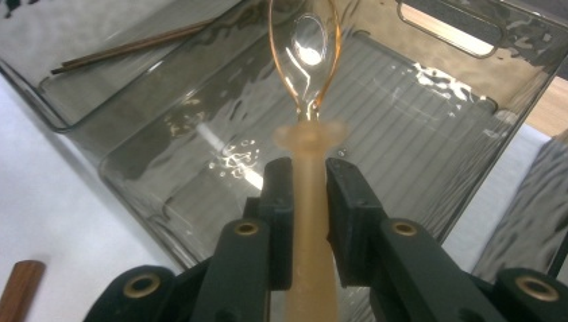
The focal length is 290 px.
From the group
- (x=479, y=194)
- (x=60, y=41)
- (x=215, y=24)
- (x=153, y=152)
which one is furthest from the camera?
(x=60, y=41)

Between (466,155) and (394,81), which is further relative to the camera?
(394,81)

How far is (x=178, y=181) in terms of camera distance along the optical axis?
214 millimetres

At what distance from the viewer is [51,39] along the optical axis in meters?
0.26

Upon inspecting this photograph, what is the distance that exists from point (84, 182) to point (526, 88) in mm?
345

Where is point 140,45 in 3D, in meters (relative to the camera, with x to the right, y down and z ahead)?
(-0.140, -0.114, 0.286)

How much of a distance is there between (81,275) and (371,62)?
29.1cm

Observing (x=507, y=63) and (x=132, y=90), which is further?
(x=507, y=63)

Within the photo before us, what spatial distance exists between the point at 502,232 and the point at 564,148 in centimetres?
8.2

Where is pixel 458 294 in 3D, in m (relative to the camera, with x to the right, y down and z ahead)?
(0.030, 0.023, 0.050)

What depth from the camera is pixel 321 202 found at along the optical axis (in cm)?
9.2

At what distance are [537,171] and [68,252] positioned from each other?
1.151 feet

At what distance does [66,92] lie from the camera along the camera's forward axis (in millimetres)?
269

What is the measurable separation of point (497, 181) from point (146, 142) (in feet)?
0.82

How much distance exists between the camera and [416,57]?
273 millimetres

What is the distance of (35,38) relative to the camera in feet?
0.81

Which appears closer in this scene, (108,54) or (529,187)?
(529,187)

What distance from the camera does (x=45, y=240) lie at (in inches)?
8.32

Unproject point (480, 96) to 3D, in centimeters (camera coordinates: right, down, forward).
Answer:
(17.2, -5.7, 25.5)

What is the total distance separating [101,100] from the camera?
0.863ft

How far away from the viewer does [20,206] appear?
0.22 meters

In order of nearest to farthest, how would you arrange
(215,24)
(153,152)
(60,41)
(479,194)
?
(153,152), (215,24), (479,194), (60,41)

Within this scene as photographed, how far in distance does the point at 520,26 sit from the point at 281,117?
18.0cm
